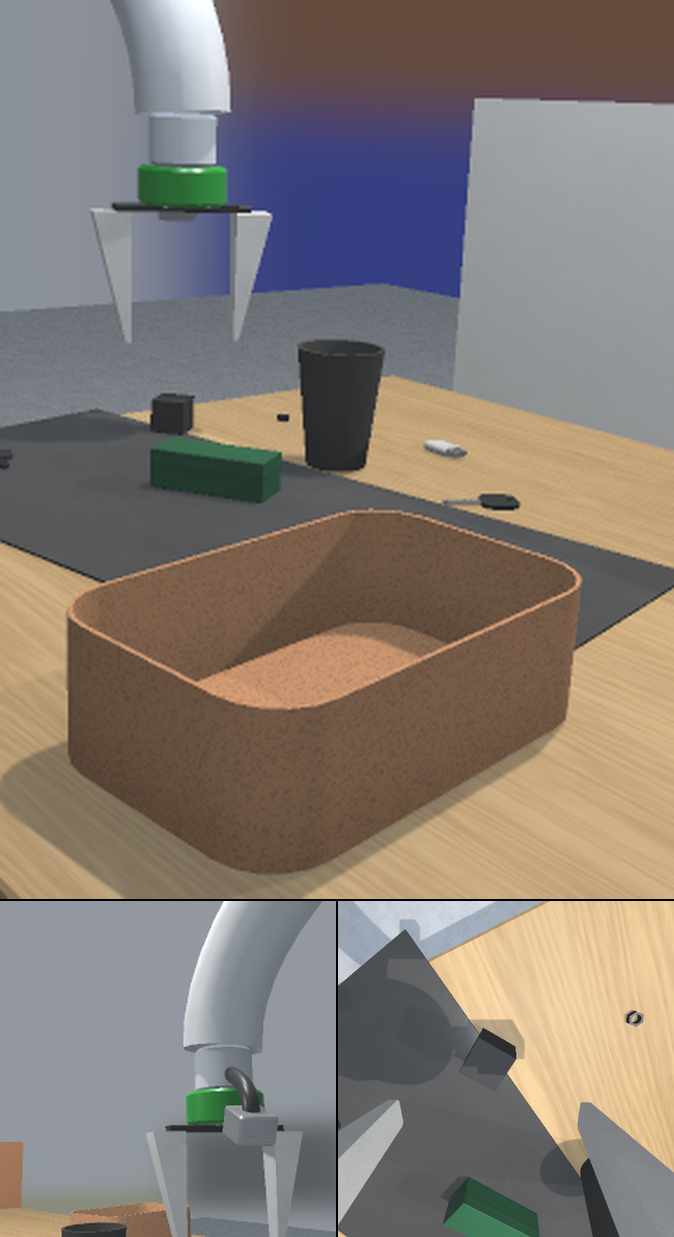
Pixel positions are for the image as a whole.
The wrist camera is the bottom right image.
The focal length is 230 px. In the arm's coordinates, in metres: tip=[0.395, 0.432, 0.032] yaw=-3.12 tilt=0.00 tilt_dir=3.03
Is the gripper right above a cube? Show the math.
Cube: pixel (489, 1060)
Going straight down, the gripper lands at: (495, 1072)
Offset right in the picture: about -0.004 m
Offset up in the picture: about 0.009 m
Picture right, in the arm's axes = (cos(yaw), sin(yaw)) = (cos(-3.12), sin(-3.12)) = (-1.000, -0.022)
Picture up, in the arm's axes = (-sin(yaw), cos(yaw)) = (0.022, -1.000)
Move = offset right * picture right + offset up * picture up = -0.004 * (-1.000, -0.022) + 0.009 * (0.022, -1.000) = (0.004, -0.009) m
Target = tip + move = (0.395, 0.432) + (0.004, -0.009) = (0.399, 0.423) m
Distance to move = sqrt(0.004^2 + (-0.009)^2) = 0.010 m
Lined up (within 0.02 m)? 0.010 < 0.02, so yes
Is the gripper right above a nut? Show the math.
Nut: pixel (638, 1021)
Going straight down, the gripper lands at: (495, 1072)
Offset right in the picture: about 0.103 m
Offset up in the picture: about 0.030 m
Picture right, in the arm's axes = (cos(yaw), sin(yaw)) = (cos(-3.12), sin(-3.12)) = (-1.000, -0.022)
Picture up, in the arm's axes = (-sin(yaw), cos(yaw)) = (0.022, -1.000)
Move = offset right * picture right + offset up * picture up = 0.103 * (-1.000, -0.022) + 0.030 * (0.022, -1.000) = (-0.102, -0.032) m
Target = tip + move = (0.395, 0.432) + (-0.102, -0.032) = (0.293, 0.400) m
Distance to move = sqrt((-0.102)^2 + (-0.032)^2) = 0.107 m
Lined up (within 0.02 m)? 0.107 >= 0.02, so no
